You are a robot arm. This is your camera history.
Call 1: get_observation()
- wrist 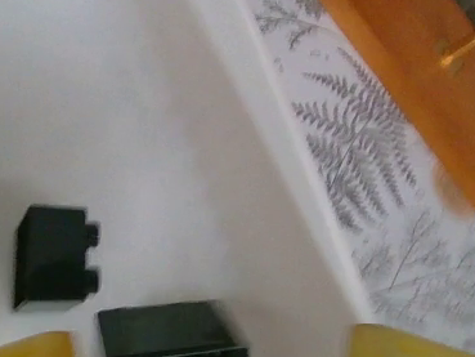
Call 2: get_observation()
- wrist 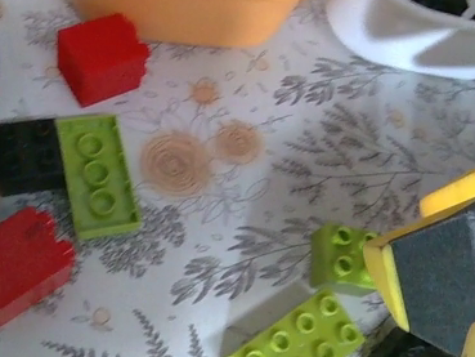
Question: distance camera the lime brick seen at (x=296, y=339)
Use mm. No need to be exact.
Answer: 239mm

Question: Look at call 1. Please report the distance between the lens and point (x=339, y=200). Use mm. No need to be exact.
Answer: 284mm

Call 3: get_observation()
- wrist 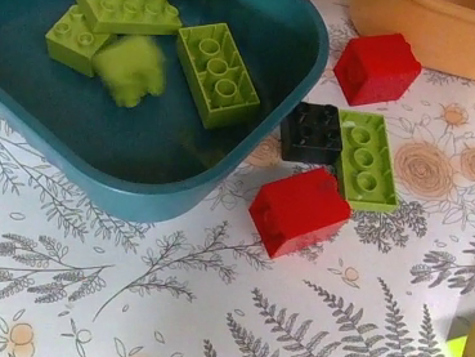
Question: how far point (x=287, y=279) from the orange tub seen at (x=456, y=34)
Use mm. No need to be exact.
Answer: 188mm

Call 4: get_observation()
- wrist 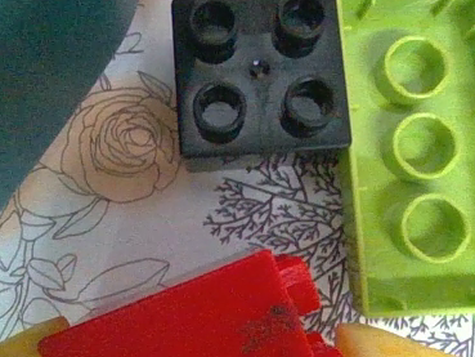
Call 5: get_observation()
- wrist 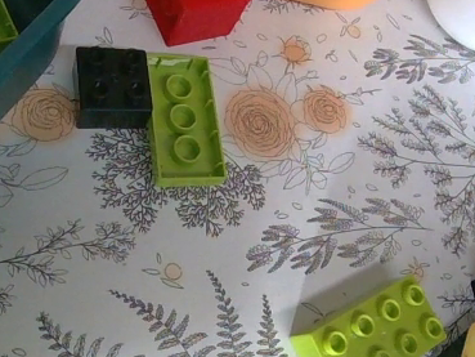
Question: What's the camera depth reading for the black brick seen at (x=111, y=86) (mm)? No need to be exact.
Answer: 215mm

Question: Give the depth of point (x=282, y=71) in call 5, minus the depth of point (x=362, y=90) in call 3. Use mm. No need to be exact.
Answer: -45mm

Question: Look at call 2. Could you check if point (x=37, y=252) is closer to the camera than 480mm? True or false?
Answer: true

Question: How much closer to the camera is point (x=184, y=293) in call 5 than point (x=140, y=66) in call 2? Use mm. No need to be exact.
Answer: 59mm

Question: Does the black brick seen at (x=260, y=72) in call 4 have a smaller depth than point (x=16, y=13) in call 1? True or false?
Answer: true

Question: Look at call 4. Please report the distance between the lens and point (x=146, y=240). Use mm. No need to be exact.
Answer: 107mm

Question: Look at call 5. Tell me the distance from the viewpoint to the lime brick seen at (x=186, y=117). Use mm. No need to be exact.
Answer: 236mm

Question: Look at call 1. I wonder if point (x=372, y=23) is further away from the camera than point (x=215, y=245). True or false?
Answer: true

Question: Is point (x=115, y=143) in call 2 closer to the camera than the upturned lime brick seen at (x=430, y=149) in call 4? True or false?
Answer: false

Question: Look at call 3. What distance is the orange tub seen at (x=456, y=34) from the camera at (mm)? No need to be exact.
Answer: 322mm

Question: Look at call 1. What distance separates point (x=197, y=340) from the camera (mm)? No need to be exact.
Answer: 175mm

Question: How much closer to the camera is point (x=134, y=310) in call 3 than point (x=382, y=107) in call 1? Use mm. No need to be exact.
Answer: 85mm

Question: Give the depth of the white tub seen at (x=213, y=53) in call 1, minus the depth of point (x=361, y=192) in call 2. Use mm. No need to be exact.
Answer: -97mm

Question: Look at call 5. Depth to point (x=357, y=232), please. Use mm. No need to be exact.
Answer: 260mm

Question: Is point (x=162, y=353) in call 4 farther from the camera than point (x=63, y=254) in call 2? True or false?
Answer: false

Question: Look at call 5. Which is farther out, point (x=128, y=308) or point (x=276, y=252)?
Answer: point (x=276, y=252)

